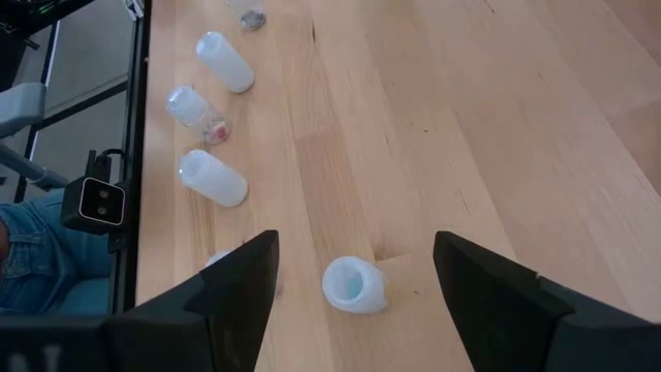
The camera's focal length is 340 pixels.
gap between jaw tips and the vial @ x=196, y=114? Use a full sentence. Right now, the vial @ x=196, y=114 is 10.3 inches from the gripper tips.
